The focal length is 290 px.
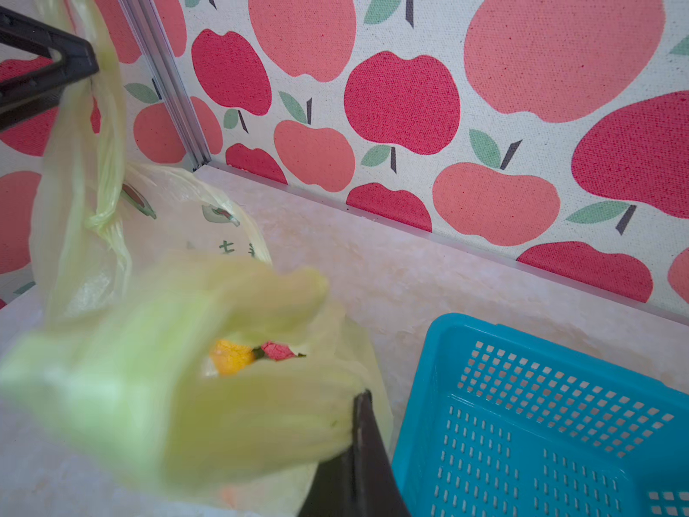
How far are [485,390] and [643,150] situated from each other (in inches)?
12.86

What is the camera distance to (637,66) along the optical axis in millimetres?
294

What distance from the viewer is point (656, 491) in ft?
0.901

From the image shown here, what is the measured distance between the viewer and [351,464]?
69 mm

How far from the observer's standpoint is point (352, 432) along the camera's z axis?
0.252 ft

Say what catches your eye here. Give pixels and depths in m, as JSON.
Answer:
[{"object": "turquoise perforated basket", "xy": [560, 425], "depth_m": 0.309}]

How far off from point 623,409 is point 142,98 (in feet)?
2.843

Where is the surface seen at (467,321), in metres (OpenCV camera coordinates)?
(0.127, 0.060, 0.297)

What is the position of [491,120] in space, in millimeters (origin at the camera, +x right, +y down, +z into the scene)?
(204, -179, 390)

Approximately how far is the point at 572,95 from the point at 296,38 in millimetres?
391

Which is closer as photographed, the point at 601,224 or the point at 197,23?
the point at 601,224

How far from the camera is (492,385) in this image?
1.053ft

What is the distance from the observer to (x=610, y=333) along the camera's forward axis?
15.47 inches

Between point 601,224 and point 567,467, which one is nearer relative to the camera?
point 567,467

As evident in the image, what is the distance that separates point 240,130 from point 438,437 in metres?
0.629

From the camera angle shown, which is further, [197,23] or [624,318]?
[197,23]

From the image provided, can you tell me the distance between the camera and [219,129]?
0.658 meters

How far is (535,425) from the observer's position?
32.2 cm
